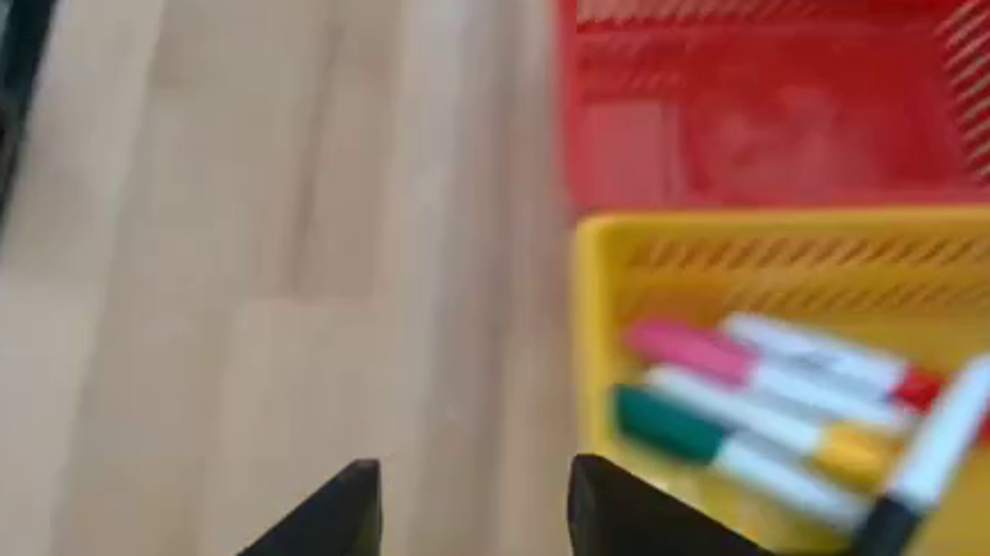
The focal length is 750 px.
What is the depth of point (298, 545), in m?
0.075
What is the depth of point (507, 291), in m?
0.243
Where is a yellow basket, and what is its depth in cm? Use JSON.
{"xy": [947, 284], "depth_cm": 21.0}
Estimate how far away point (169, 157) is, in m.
0.268
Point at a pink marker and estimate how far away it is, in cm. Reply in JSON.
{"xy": [675, 343], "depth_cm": 22.2}
